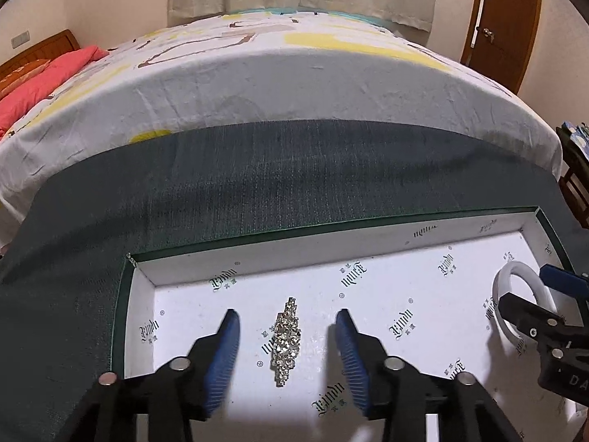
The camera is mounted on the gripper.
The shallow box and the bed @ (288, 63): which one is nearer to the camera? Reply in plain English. Of the shallow box and the bed, the camera is closer to the shallow box.
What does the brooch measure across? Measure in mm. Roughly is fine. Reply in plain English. Edge to edge, the brooch spans 13 millimetres.
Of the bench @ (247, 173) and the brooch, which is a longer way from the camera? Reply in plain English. When the bench and the brooch are compared by camera distance, the farther is the bench.
